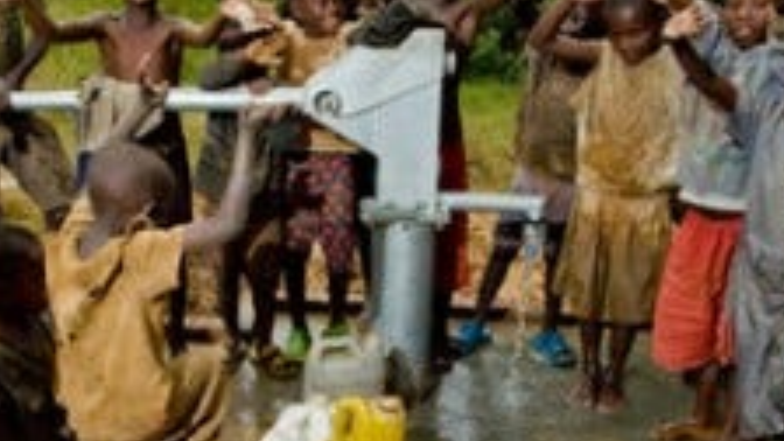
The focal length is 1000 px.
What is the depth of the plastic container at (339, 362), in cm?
332.0
